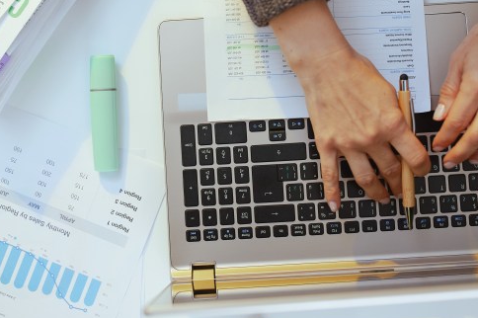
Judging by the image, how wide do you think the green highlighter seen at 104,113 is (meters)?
About 0.025 meters.
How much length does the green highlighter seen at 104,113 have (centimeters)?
About 10.8 centimeters.
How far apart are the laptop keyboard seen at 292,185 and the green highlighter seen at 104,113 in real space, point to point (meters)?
About 0.188 meters.
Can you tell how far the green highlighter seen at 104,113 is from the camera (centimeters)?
About 85.4 centimeters.
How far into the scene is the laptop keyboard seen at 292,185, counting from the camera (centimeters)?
About 83.9 centimeters.
